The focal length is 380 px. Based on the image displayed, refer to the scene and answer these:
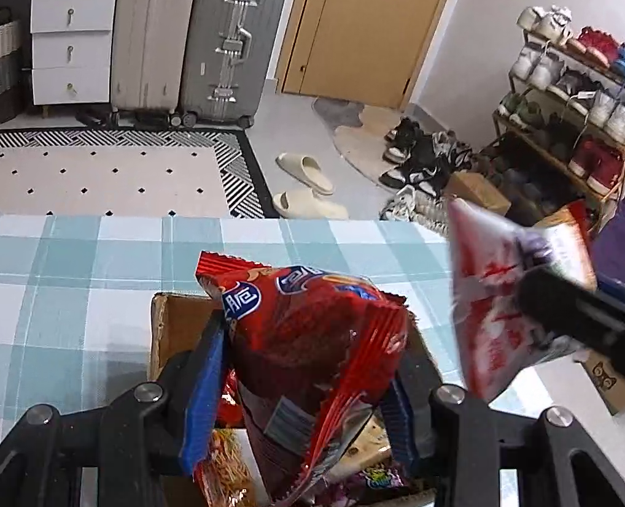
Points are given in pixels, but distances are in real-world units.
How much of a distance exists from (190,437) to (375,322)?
0.154ft

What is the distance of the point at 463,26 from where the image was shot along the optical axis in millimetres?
1955

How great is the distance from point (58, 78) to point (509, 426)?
1.690 m

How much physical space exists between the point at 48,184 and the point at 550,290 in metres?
1.346

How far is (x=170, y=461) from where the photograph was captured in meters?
0.065

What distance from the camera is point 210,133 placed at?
5.024 ft

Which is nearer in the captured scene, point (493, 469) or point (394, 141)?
point (493, 469)

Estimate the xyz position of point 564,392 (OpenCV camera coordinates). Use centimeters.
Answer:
(85.3, 49.0, 101.3)

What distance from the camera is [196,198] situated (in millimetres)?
1197

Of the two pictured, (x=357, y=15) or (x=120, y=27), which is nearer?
(x=120, y=27)

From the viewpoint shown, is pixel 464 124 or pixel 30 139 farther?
pixel 464 124

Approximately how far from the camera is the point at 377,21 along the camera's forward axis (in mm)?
1956

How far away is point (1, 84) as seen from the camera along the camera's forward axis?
3.495 ft

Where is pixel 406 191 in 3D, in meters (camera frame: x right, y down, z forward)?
(0.381, -0.248, 1.489)

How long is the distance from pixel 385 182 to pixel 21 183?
1434 mm

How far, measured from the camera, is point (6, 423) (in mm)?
215

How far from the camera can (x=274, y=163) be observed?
1.484 metres

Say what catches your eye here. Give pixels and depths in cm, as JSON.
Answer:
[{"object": "blue checked cloth", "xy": [65, 281], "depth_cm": 33.8}, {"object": "open cardboard box", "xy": [172, 324], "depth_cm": 26.0}, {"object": "red snack bag", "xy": [310, 324], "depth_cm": 9.3}]
